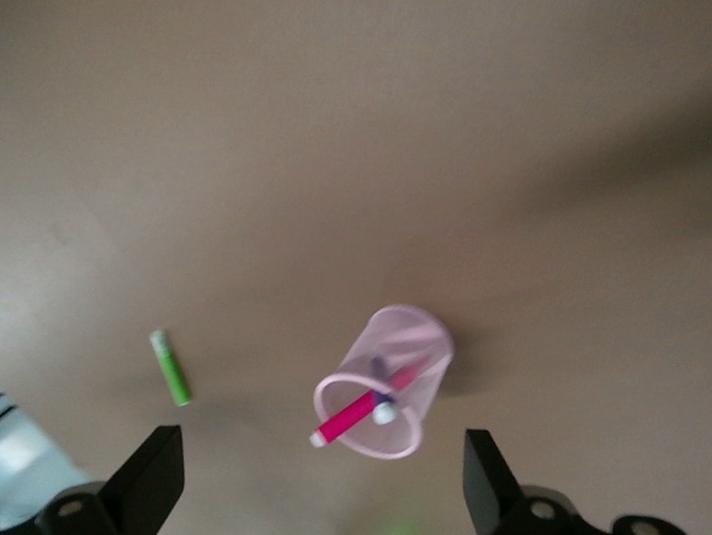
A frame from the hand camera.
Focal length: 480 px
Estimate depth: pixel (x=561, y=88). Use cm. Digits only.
28.0

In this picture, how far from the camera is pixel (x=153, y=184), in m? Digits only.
0.483

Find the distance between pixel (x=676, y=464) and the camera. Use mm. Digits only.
389

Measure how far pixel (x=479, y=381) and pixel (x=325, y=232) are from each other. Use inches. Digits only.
7.7

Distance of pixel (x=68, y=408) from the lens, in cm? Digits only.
95.6

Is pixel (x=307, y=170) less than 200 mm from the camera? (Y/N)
N.

